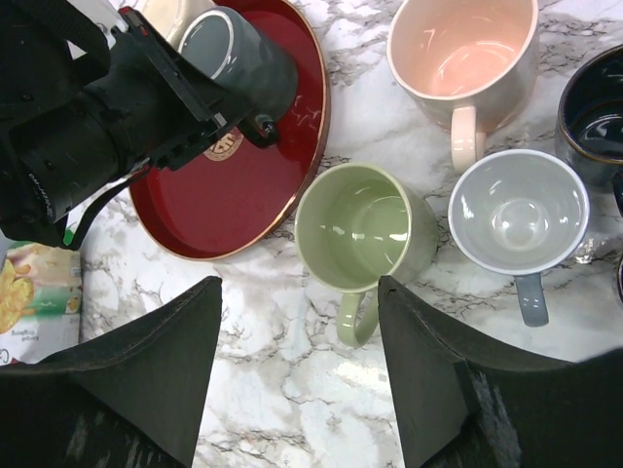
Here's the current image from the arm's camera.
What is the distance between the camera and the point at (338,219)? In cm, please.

31.4 cm

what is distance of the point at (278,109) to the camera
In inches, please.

15.0 in

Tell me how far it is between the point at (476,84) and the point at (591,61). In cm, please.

10.8 cm

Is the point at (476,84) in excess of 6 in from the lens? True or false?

true

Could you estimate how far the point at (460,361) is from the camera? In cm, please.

6.9 cm

